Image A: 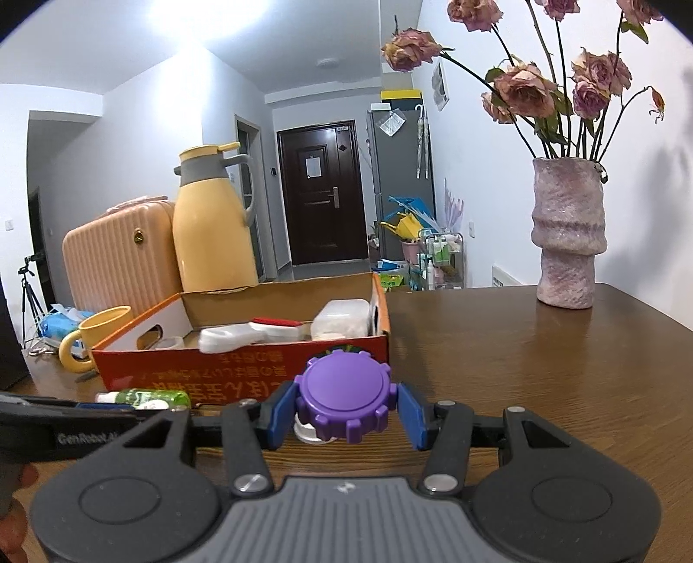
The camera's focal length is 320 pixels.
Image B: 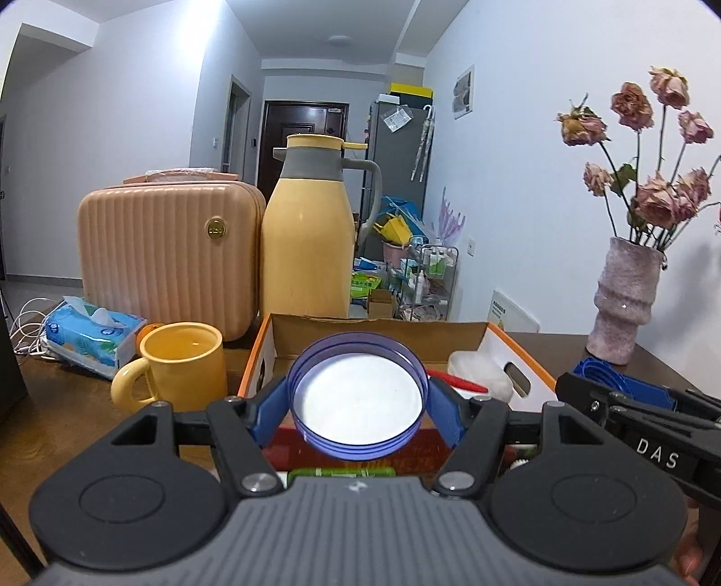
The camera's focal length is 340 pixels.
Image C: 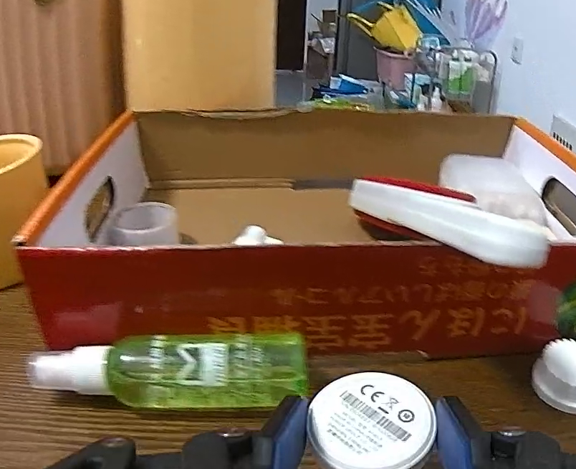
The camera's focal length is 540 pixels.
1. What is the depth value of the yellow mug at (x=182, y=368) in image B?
Around 29.2 centimeters
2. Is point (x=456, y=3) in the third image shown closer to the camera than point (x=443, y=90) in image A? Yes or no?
No
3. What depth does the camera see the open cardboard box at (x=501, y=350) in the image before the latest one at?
Around 44.2 centimeters
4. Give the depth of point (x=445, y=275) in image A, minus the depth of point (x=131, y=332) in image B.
161.3 centimeters
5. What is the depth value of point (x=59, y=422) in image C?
Around 22.2 centimeters
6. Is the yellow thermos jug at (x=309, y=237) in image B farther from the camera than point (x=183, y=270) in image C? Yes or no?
Yes
